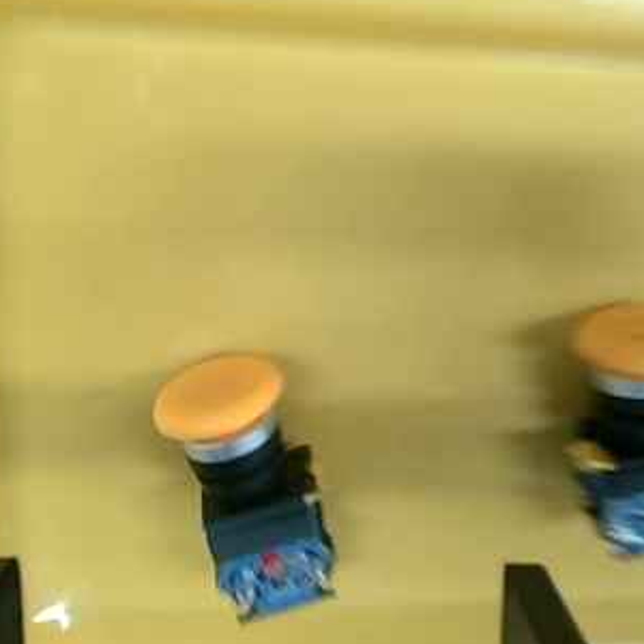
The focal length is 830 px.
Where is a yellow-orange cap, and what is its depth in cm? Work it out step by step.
Location: (215, 402)
Edge pixels: (156, 426), (281, 373)
Span in pixels = √((281 − 156)² + (426 − 373)²) = 136 px
Physical span ≈ 4.0 cm
Distance from the camera = focal length × physical span ÷ span in pixels = 830 × 4.0 ÷ 136 = 24.4 cm
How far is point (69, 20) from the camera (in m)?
0.224
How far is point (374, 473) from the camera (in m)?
0.280
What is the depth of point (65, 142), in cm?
23.5
